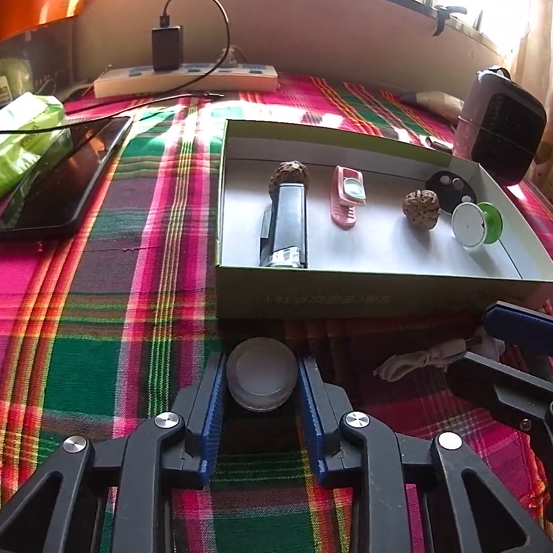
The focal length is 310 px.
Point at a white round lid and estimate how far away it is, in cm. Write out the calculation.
Position in the image: (261, 367)
Opposite edges: (261, 337), (261, 411)
Span in pixels = 411 - 337 = 74 px
Real span ~ 2.9 cm
Distance from the camera = focal length * real span / span in pixels = 310 * 2.9 / 74 = 12.1 cm
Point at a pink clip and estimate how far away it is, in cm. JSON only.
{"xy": [348, 194], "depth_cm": 17.7}
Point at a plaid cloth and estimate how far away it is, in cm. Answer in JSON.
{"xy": [28, 345], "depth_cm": 12.0}
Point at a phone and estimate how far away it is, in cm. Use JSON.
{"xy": [50, 203], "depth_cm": 17.0}
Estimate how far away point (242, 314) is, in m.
0.14
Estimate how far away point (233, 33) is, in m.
0.41
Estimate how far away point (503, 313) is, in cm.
11.4
